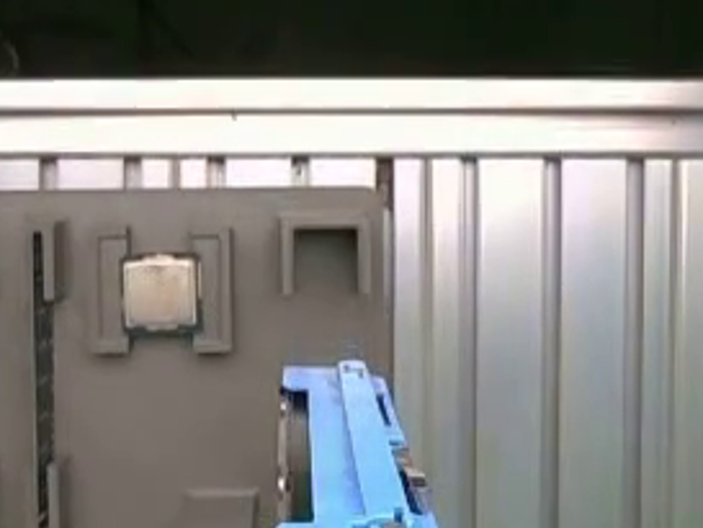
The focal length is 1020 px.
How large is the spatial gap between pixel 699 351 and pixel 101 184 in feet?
0.976

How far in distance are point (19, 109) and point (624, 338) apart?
0.309 m

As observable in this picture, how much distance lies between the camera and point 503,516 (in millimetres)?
498

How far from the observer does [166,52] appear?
1.298m

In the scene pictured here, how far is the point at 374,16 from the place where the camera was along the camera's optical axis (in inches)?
51.73

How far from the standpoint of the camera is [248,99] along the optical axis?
1.575 feet

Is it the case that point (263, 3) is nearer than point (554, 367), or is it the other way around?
point (554, 367)

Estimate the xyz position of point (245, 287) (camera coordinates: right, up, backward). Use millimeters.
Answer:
(-49, -11, -475)

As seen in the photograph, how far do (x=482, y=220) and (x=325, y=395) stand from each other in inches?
11.00

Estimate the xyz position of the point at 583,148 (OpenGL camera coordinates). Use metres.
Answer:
(0.110, 0.056, -0.491)

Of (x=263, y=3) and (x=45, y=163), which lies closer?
(x=45, y=163)

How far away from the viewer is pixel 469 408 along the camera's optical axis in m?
0.495

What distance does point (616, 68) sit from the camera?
4.398 ft

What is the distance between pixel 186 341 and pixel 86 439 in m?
0.067

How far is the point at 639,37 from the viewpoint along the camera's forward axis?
4.395 feet

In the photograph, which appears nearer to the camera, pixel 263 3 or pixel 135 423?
pixel 135 423

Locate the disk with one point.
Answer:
[294,482]

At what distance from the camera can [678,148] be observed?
1.616 feet
